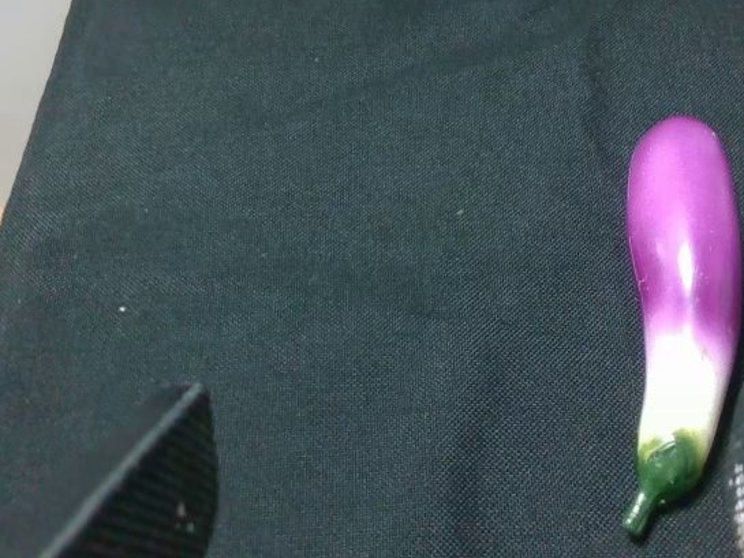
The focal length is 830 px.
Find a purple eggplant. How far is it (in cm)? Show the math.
Location: (684, 227)
Edges: (682, 494), (685, 118)
Apparent size = sqrt((685 - 682)**2 + (494 - 118)**2) = 376 px
Physical size ~ 17.8 cm
Depth = focal length * physical size / apparent size = 830 * 17.8 / 376 = 39.3 cm
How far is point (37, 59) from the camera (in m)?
0.484
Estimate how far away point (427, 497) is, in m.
0.348
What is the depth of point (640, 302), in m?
0.373
